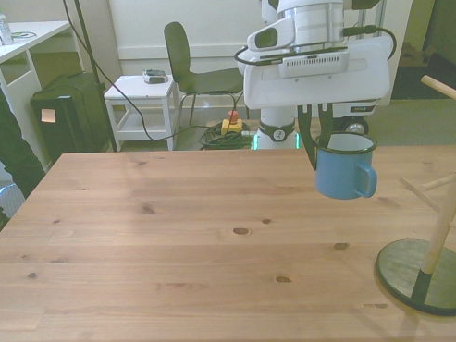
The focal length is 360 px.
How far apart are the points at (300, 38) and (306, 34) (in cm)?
0.9
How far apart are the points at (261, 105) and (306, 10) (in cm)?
13.8
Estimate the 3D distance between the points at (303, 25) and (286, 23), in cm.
2.3
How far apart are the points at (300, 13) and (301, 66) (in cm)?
7.0
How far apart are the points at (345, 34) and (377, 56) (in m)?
0.053
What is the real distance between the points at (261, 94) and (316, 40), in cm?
10.5
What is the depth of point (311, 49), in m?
0.480
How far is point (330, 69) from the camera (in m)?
0.495
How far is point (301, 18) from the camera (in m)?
0.459
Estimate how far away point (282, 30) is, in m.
0.474
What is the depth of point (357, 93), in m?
0.494
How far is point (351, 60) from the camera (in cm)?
48.6
